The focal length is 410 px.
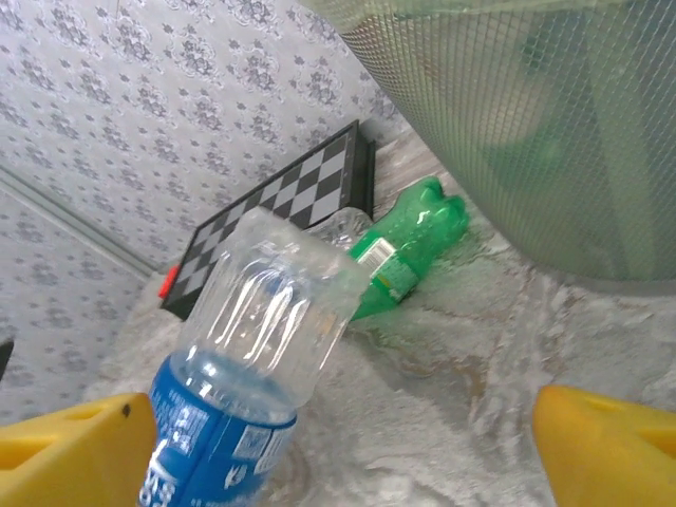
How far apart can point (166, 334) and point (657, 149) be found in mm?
648

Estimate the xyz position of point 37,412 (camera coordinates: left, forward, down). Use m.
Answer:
(0.519, 0.702, 0.273)

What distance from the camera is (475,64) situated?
0.152 metres

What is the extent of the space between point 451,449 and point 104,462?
22.5 centimetres

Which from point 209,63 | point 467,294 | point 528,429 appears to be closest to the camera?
point 528,429

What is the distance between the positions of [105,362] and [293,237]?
0.736 m

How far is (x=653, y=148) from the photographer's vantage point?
0.158m

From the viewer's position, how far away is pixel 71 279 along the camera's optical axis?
809 millimetres

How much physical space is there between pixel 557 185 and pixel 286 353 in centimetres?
14.4

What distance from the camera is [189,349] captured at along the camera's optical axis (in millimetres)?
161

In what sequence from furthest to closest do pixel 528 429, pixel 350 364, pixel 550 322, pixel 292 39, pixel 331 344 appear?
pixel 292 39
pixel 350 364
pixel 550 322
pixel 528 429
pixel 331 344

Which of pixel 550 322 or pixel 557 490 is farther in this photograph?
pixel 550 322

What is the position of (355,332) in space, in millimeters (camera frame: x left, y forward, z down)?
(-14, 371, 70)

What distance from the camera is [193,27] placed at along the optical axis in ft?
1.704

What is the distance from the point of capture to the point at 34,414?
698 millimetres

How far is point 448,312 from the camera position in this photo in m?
0.318

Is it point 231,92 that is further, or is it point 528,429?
point 231,92

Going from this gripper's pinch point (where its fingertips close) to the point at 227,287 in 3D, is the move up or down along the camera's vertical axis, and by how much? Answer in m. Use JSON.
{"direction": "up", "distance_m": 0.022}

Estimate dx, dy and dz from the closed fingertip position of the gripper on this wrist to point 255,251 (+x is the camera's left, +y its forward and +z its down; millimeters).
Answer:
(34, 70, -36)

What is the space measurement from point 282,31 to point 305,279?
1.473 feet

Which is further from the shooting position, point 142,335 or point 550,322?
point 142,335

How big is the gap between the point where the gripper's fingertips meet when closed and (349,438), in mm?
236

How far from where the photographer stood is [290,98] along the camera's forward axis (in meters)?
0.572

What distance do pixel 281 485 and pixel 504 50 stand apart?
1.063 ft

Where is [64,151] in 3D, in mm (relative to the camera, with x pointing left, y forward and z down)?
(482, 717, -180)

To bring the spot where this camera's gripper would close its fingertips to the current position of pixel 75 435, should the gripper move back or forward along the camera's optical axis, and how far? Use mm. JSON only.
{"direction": "back", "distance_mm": 23}

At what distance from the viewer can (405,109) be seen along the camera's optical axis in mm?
216
